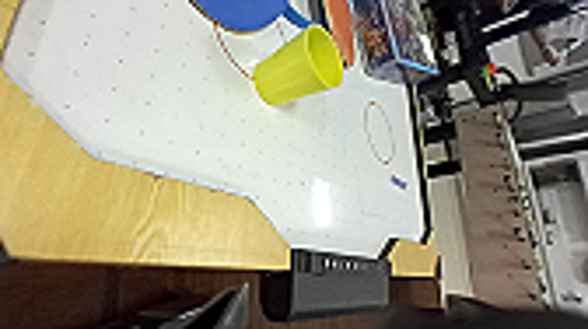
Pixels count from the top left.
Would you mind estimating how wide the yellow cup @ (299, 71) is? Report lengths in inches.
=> 2.0 in
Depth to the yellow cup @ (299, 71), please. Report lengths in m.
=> 0.334 m
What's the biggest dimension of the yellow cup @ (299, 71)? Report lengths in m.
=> 0.101 m
